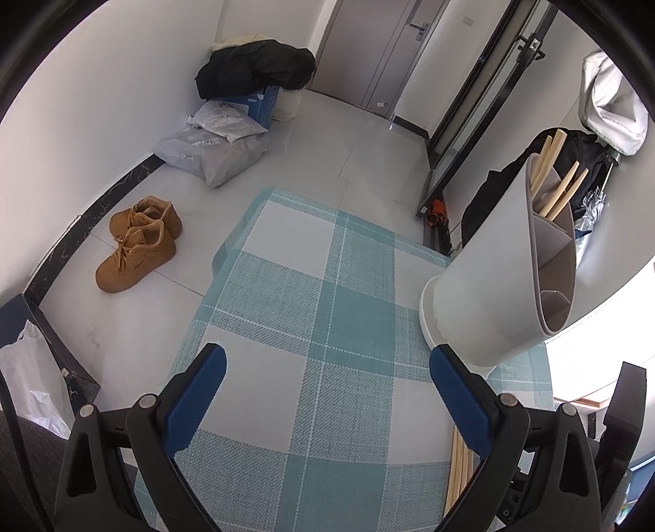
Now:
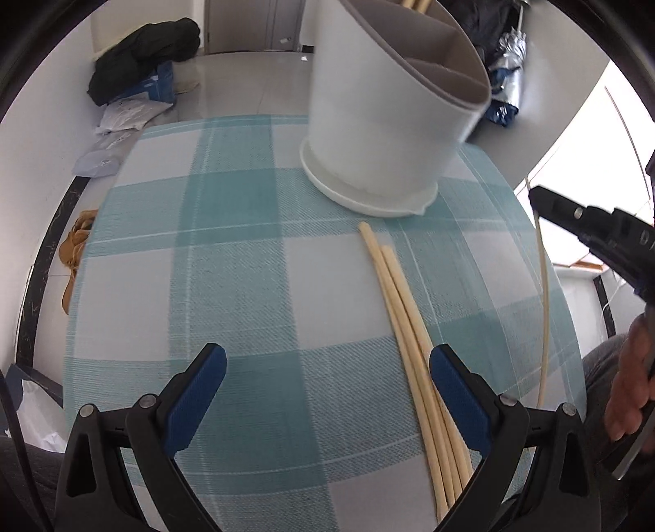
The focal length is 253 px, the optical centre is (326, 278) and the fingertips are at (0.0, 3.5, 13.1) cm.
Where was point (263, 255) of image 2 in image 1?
[378, 388]
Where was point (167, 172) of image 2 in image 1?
[300, 263]
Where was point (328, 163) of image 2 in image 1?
[442, 324]
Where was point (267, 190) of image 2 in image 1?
[388, 326]
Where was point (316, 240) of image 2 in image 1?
[415, 383]
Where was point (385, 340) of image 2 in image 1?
[441, 464]
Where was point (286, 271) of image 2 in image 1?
[391, 406]
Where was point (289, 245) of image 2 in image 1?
[397, 384]
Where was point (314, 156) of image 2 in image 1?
[433, 312]
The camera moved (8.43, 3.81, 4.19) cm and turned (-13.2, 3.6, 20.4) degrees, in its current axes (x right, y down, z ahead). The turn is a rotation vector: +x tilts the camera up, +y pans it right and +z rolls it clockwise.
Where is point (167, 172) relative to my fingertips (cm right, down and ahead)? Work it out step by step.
Same point in image 1: (300, 263)
Lens distortion: too large to triangulate
Depth by eye ≈ 16.4 cm
Right of the camera ≈ -13.1 cm
Down from the camera ≈ -8.8 cm
From the fingertips = (right, down, depth) - fingertips = (-13.1, -8.8, 16.4) - (0.0, 3.5, 13.1) = (-13.1, -12.3, 3.3) cm
Between the fingers? no
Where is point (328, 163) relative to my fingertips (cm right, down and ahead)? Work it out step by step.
Same point in image 1: (442, 324)
Lens distortion: too large to triangulate
Depth by eye ≈ 15.0 cm
Right of the camera ≈ 0.1 cm
Down from the camera ≈ -7.4 cm
From the fingertips = (right, down, depth) - fingertips = (0.1, -7.4, 15.0) - (0.0, 3.5, 13.1) = (0.1, -10.9, 1.9) cm
Between the fingers? no
